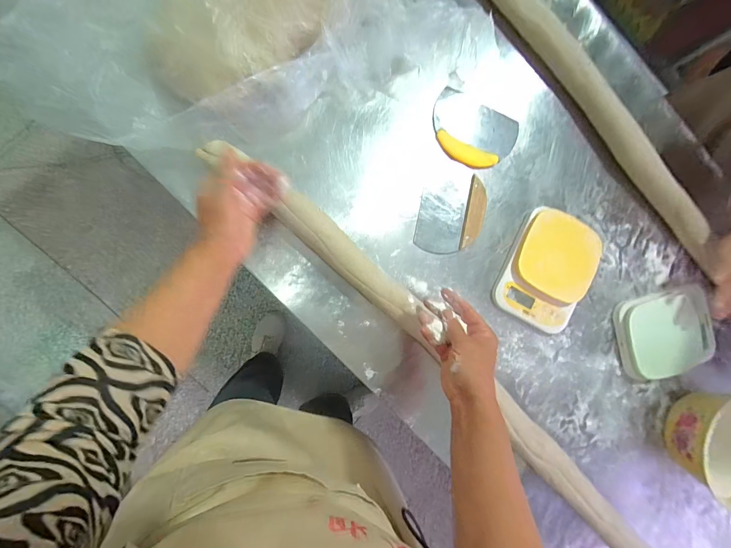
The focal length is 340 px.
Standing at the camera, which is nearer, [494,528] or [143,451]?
[494,528]

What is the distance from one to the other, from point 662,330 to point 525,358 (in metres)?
0.257

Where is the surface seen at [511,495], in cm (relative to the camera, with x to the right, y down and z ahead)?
(15.8, 24.0, 36.3)

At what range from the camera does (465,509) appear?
368 millimetres

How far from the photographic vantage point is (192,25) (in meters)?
0.433

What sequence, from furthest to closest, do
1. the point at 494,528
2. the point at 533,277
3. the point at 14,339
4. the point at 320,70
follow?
the point at 14,339
the point at 533,277
the point at 320,70
the point at 494,528

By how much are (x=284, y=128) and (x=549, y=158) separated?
1.541ft

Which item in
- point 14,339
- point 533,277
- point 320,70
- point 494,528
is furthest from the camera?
point 14,339

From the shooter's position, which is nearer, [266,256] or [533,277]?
[266,256]

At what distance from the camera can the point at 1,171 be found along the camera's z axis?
1.132m

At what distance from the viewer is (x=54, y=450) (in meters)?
0.238

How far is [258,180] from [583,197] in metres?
0.573

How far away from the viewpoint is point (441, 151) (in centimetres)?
57.7

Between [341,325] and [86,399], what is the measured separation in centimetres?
33.0

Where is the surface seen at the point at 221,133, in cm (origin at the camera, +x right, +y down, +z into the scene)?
(-21.9, -21.3, 51.0)

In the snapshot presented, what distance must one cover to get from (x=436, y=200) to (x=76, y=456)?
534mm

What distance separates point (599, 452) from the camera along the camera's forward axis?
1.986 feet

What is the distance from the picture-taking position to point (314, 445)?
0.617 metres

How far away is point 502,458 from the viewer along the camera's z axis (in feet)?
1.240

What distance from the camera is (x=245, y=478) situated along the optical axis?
0.389m

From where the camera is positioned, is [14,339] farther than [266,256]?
Yes

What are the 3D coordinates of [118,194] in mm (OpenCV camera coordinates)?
(-879, -283, 1191)

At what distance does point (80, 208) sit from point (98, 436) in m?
1.260
